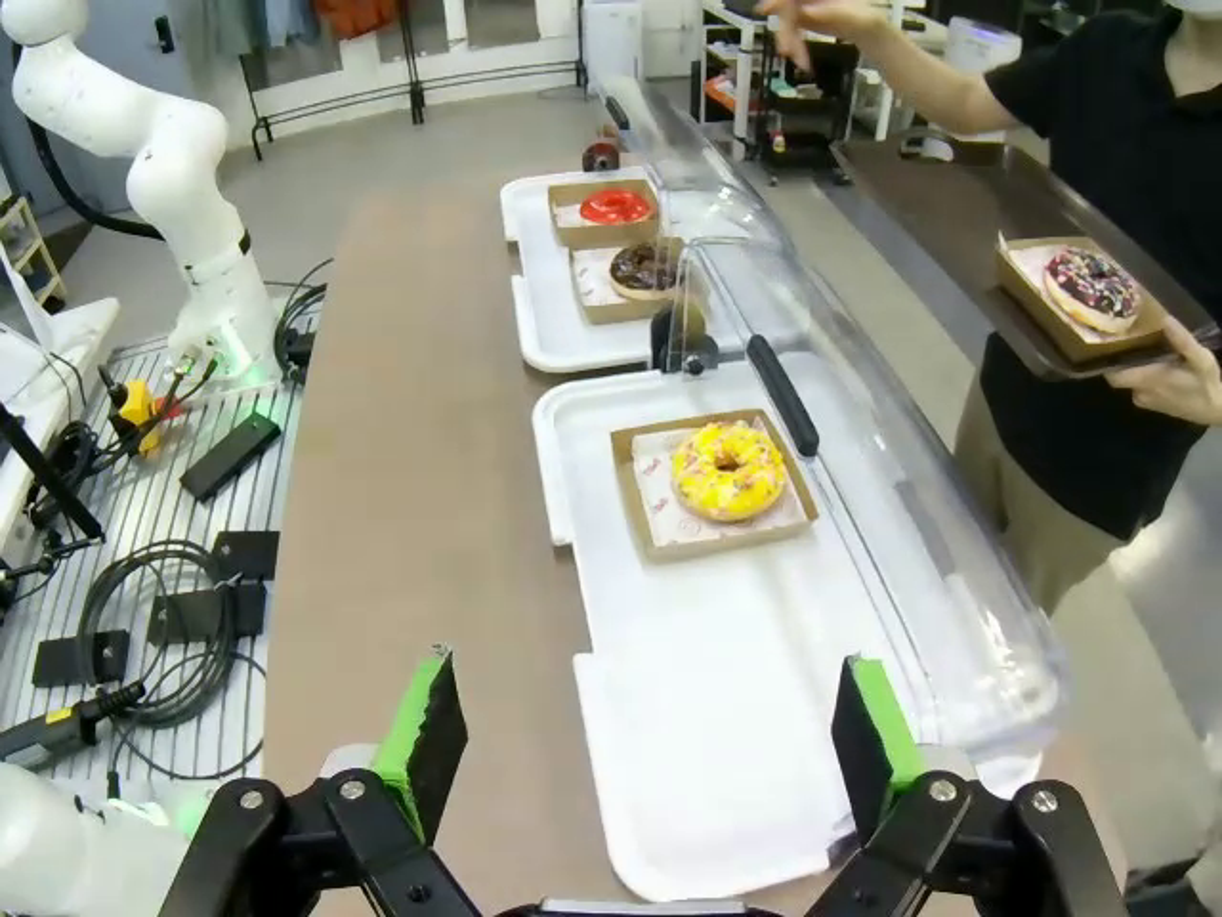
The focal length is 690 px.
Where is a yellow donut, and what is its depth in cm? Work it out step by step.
Location: (728, 469)
Endpoints: (673, 470), (783, 470)
Span in pixels = 783 - 673 = 110 px
True span ~ 9.2 cm
Depth = focal length * true span / span in pixels = 690 * 9.2 / 110 = 57.7 cm
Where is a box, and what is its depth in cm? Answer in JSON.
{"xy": [745, 535], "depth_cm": 52.9}
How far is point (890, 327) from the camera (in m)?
2.094
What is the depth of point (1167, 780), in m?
1.098
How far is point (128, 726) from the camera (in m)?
0.570
